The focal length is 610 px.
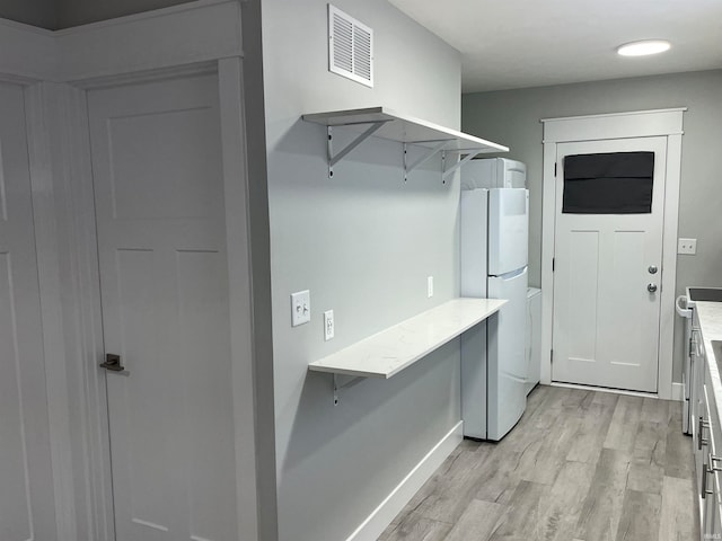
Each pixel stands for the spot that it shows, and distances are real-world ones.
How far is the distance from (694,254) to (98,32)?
4.08 metres

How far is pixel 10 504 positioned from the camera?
7.66ft

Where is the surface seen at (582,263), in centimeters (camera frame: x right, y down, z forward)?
(173, -6, 477)

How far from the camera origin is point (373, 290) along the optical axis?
2.71 meters

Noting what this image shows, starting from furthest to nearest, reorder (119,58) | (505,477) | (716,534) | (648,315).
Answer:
(648,315) → (505,477) → (119,58) → (716,534)

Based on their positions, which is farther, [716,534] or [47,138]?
[47,138]

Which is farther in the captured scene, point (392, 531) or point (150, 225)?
point (392, 531)

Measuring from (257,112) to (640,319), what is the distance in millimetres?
3727

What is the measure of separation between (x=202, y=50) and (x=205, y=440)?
140 centimetres

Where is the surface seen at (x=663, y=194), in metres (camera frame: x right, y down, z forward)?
(2.21, -0.56, 4.46)

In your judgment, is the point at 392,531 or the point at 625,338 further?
the point at 625,338

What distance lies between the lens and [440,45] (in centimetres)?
340

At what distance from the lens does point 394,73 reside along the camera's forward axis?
287cm

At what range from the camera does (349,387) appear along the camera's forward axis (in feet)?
8.25

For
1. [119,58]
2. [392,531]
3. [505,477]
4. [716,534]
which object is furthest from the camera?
[505,477]

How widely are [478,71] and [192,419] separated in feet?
10.1

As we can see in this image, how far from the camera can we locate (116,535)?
2559mm

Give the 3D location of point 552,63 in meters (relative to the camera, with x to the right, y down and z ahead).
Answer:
(1.26, -1.36, 4.02)

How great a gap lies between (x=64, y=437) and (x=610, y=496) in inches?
102

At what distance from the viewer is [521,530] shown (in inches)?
110

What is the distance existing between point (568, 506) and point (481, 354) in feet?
3.39

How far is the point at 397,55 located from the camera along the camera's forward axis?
2893mm

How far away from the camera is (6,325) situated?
7.51ft
